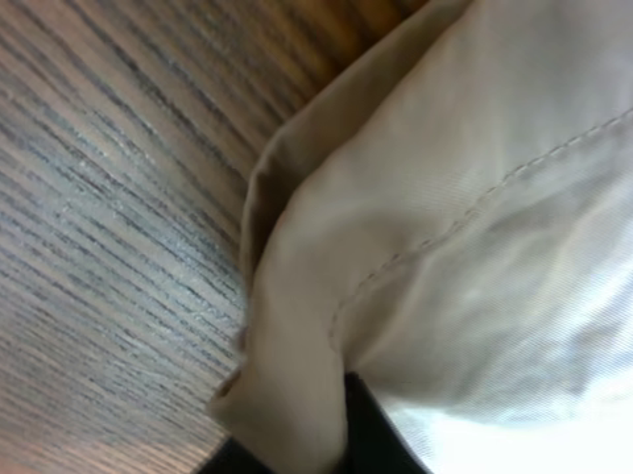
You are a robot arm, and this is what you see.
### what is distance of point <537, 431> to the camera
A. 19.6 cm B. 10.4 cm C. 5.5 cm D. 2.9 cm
B. 10.4 cm

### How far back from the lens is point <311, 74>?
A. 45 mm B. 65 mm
B. 65 mm

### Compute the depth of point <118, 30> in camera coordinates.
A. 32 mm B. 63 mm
B. 63 mm

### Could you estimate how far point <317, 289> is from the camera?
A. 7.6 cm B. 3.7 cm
A. 7.6 cm

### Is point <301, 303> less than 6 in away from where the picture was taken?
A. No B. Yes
B. Yes

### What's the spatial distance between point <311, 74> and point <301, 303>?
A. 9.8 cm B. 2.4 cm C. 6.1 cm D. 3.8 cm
D. 3.8 cm

